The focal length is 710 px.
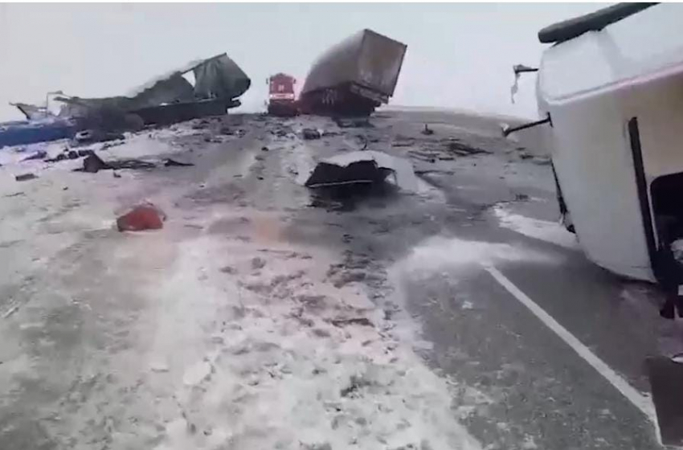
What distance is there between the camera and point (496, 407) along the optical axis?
2.86 meters

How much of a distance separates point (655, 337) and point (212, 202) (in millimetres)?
4214

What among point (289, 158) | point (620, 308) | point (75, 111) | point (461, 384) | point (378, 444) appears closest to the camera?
point (378, 444)

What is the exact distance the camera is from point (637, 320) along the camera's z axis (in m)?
3.79

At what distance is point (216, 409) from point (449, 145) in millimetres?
8105

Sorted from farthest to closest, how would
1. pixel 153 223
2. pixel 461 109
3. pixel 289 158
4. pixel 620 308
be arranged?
1. pixel 461 109
2. pixel 289 158
3. pixel 153 223
4. pixel 620 308

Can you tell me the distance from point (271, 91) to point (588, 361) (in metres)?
12.2

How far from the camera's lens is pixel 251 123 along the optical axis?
12477 millimetres

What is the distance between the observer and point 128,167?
843 cm

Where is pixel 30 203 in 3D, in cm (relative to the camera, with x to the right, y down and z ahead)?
(-287, -20, 654)

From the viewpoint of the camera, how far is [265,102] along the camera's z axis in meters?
14.6

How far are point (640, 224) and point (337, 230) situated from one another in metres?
2.90

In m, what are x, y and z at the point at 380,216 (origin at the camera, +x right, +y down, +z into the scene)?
(0.35, -0.08, 6.31)

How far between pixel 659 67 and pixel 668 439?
1501mm

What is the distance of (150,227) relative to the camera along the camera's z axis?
5613 millimetres

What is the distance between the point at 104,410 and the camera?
2811 mm

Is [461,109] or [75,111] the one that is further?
[461,109]

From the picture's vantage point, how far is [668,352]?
11.0ft

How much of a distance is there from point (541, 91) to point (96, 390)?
2957mm

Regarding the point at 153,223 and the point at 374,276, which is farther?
the point at 153,223

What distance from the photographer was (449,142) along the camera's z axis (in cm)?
1061

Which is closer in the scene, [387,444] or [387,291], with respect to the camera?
[387,444]

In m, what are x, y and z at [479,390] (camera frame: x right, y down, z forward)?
(0.58, 0.70, 3.01)
